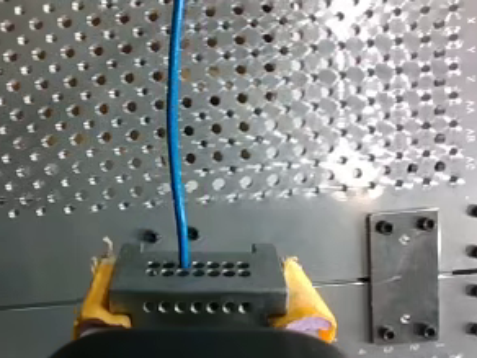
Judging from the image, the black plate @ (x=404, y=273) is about 9.8 centimetres long.
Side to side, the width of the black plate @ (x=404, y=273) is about 5.1 centimetres.
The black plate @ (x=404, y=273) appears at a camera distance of 36.2 centimetres.
